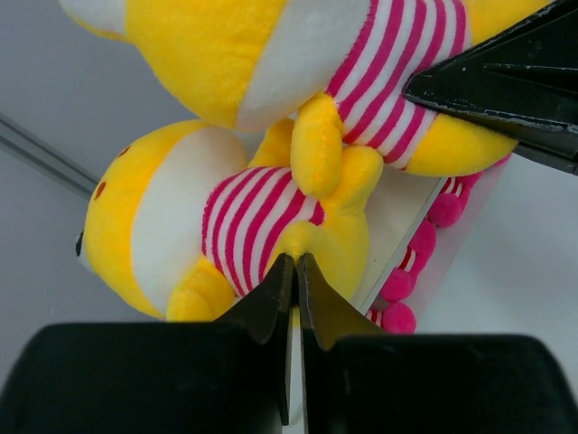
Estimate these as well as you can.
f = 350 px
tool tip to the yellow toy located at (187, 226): 8 cm
